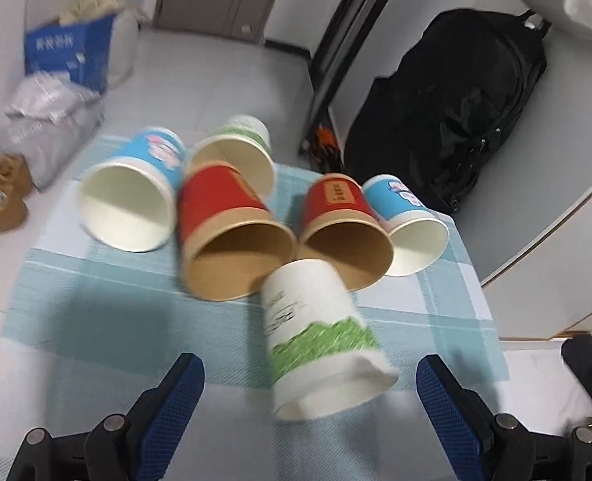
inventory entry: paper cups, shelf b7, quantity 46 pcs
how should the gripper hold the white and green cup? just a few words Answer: gently, so it doesn't get crushed
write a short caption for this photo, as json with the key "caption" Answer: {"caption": "paper cups lying on a checked surface in front of a gripper"}
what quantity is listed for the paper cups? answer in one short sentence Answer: the listed quantity is 46 pcs.
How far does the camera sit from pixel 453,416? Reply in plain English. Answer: Maybe 0.070 m.
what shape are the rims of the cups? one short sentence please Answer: the rims are round.
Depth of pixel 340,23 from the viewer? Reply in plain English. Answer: The depth is 1.582 m.
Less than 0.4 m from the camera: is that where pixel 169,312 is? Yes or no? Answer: yes
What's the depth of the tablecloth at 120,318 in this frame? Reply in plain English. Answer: It's about 0.165 m away.
